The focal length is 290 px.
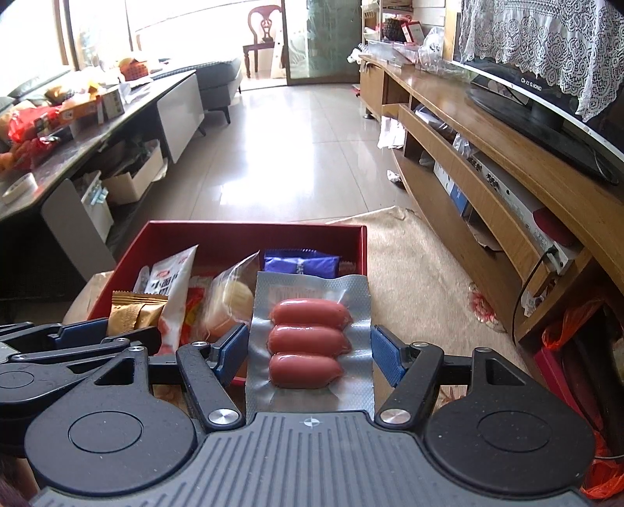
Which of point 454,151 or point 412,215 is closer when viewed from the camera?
point 412,215

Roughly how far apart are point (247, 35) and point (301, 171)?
2.751 m

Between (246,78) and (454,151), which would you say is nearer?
(454,151)

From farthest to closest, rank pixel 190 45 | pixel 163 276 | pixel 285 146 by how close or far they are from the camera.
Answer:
pixel 190 45 → pixel 285 146 → pixel 163 276

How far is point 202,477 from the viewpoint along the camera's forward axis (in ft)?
0.122

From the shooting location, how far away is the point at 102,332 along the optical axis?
15.6 cm

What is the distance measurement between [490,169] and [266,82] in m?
2.463

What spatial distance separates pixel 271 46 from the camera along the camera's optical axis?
246.6 cm

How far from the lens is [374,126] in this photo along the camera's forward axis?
138.6 centimetres

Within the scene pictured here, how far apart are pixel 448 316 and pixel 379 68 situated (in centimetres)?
116.7

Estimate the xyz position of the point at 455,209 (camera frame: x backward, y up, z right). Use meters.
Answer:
(-0.667, 0.139, 0.362)

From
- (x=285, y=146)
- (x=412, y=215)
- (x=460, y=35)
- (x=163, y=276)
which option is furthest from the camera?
(x=285, y=146)

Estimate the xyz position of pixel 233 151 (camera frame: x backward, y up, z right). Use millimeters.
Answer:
(-1215, 507, -359)

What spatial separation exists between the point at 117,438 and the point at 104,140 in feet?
2.418

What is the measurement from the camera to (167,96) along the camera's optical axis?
2.766 ft

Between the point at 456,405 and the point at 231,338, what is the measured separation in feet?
0.284

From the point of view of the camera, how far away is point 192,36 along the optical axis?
2.284 m

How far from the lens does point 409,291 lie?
0.320 metres

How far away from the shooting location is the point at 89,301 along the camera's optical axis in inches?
12.83

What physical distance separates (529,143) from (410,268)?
38.1cm

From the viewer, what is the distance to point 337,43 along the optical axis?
2045mm

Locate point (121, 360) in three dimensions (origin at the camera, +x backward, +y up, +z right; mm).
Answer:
(-74, -31, -60)

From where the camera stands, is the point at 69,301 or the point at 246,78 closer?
the point at 69,301
